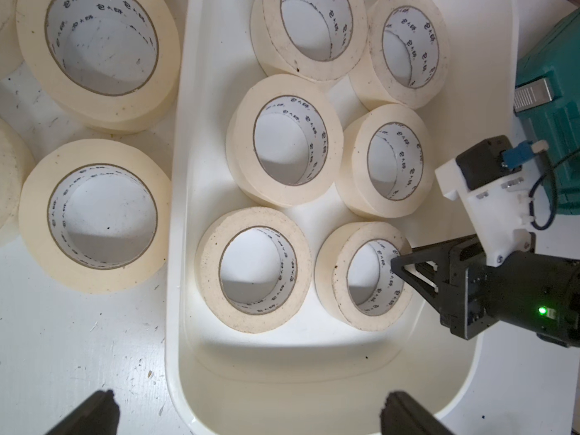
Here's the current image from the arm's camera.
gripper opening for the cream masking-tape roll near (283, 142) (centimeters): 12.0
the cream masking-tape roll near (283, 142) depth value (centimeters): 30.6
